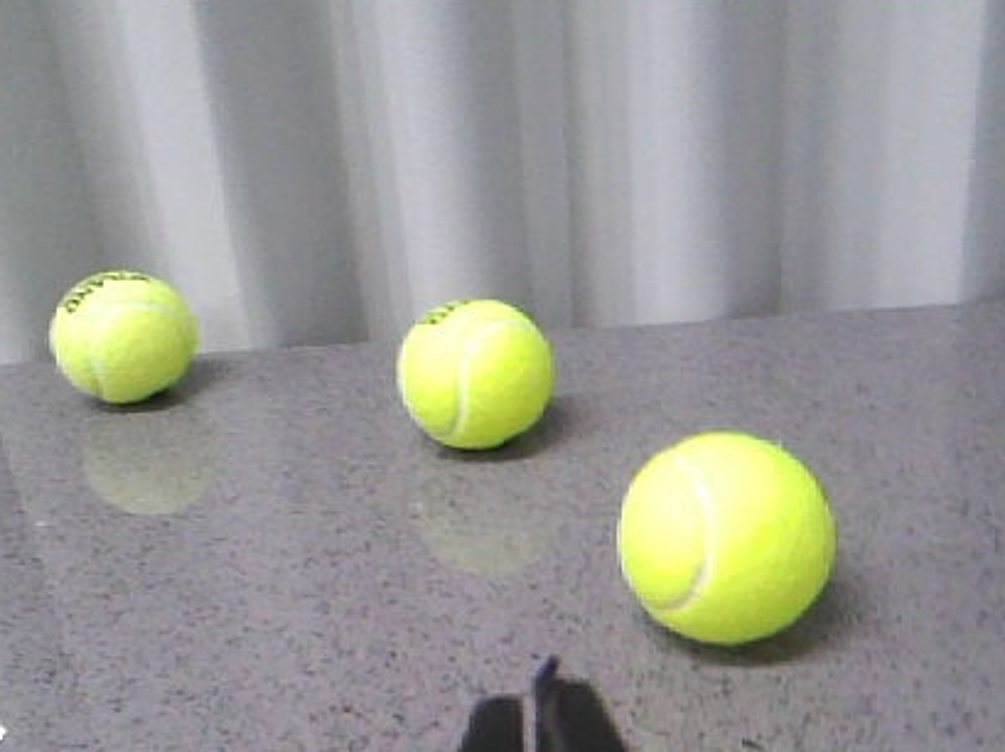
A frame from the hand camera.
| the tennis ball at 728,519 breadth | 65 mm. |
| the tennis ball at 728,519 z distance from camera | 353 mm. |
